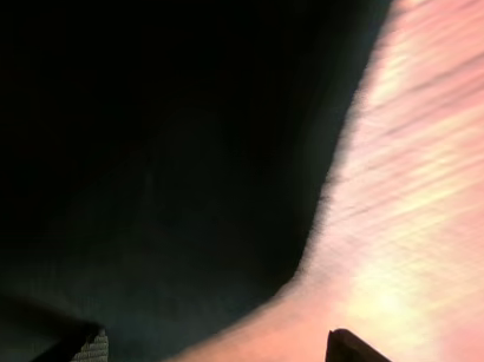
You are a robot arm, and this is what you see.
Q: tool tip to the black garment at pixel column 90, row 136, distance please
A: Distance is 58mm.
